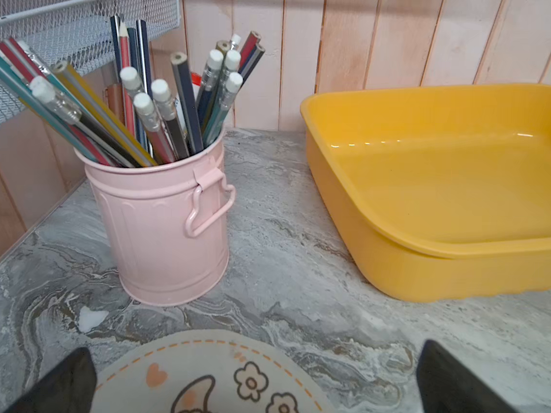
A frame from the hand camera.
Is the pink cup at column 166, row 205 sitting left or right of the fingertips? left
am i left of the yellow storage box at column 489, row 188 Yes
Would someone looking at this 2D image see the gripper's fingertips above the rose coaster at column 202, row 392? Yes
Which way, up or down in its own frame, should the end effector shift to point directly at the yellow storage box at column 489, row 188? down
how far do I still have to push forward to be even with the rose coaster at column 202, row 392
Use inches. 2.1
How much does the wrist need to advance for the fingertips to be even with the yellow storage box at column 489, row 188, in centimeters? 22.6
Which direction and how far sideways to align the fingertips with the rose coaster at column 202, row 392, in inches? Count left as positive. 1.3
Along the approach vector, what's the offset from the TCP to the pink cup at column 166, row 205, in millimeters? 106
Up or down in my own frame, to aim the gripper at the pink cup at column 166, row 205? down
